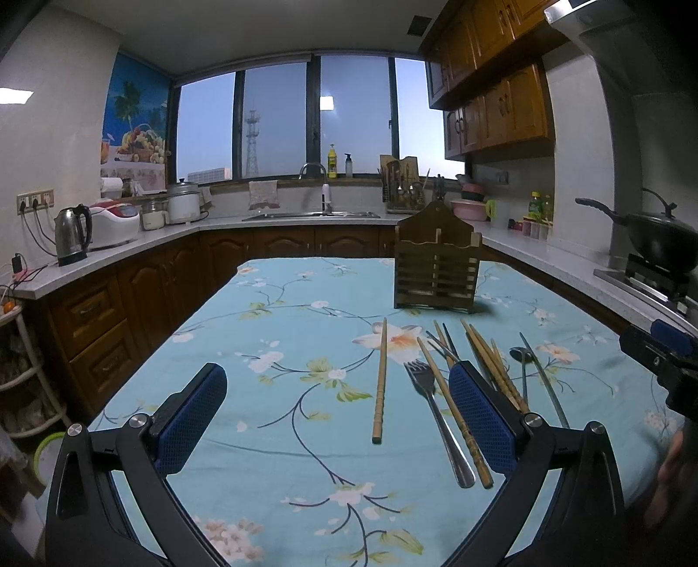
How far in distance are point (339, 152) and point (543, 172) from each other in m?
1.36

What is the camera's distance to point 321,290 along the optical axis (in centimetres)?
53.0

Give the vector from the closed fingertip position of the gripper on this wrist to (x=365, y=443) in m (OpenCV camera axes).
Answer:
(0.024, 0.094, 0.063)

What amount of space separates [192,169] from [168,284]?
1.29 m

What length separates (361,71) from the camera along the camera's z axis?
1.57 metres

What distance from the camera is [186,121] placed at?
176.6 centimetres

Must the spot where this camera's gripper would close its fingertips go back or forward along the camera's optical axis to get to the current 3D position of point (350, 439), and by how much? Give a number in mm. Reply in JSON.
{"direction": "forward", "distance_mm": 67}

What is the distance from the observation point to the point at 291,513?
130 millimetres

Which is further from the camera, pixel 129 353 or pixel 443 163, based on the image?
pixel 443 163

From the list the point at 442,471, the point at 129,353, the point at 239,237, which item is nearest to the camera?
the point at 442,471

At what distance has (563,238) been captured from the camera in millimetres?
743

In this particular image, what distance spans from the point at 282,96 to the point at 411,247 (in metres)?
1.97

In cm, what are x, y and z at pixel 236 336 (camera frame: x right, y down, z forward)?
(-14.0, 7.1, 35.6)

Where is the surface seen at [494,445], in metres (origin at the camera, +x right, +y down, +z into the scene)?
(0.048, 0.049, 0.061)

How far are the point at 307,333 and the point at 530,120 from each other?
122.4cm

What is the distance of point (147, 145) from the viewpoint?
149.1 cm

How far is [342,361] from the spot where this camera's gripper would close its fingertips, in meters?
0.19

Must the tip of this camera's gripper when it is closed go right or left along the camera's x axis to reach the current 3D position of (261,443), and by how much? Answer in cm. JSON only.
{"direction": "left", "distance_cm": 6.1}

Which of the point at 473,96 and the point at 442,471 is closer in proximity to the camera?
the point at 442,471

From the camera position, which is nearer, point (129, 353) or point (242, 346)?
point (242, 346)

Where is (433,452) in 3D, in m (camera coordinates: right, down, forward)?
(0.079, 0.134, 0.178)

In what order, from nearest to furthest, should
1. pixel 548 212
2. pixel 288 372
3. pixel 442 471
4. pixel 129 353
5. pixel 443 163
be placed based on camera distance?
pixel 442 471 < pixel 288 372 < pixel 129 353 < pixel 548 212 < pixel 443 163

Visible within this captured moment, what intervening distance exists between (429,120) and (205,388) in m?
2.19

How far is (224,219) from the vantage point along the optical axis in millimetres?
1759

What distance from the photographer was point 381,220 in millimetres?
1389

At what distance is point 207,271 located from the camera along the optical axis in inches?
58.50

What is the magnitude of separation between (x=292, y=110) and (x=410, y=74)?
3.211 ft
